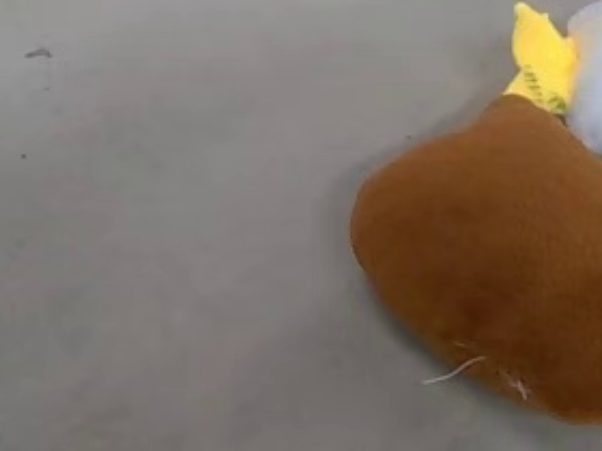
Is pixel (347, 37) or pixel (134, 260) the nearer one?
pixel (134, 260)
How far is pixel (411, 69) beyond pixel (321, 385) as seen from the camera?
8.9 centimeters
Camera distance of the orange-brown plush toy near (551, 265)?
20.4 centimeters
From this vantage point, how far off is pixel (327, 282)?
23.4 centimeters
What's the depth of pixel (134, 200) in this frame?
24.6 centimeters
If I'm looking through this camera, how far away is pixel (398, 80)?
29.7 centimeters
